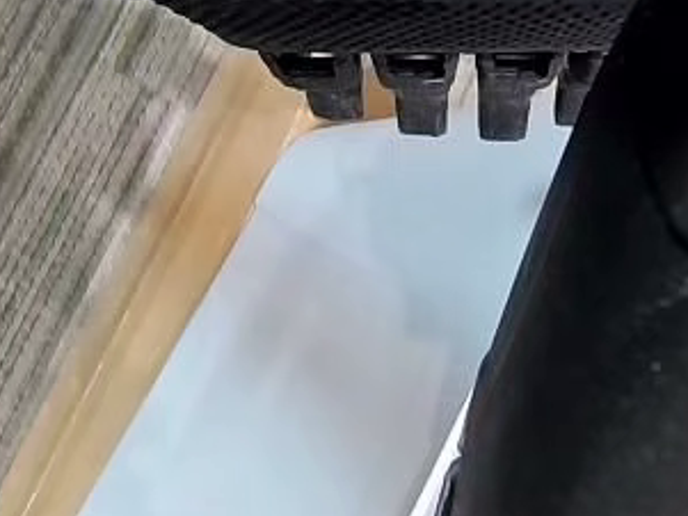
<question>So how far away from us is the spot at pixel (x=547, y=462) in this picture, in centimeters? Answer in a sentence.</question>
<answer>Relative to the camera, the spot at pixel (x=547, y=462) sits at a depth of 7.7 centimeters.</answer>
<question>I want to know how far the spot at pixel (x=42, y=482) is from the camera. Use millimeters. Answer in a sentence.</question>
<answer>The spot at pixel (x=42, y=482) is at a depth of 562 millimeters.</answer>
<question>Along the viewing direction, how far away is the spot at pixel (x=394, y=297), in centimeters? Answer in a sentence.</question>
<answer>The estimated depth of the spot at pixel (x=394, y=297) from the camera is 32.6 centimeters.</answer>
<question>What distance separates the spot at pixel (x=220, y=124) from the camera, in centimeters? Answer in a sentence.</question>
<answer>The camera sees the spot at pixel (x=220, y=124) at a depth of 58.1 centimeters.</answer>
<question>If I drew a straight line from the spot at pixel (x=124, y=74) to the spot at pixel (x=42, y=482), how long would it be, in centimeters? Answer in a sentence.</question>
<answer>Going straight from the spot at pixel (x=124, y=74) to the spot at pixel (x=42, y=482) covers 29.9 centimeters.</answer>
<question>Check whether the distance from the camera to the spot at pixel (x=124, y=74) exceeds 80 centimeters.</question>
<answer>No</answer>
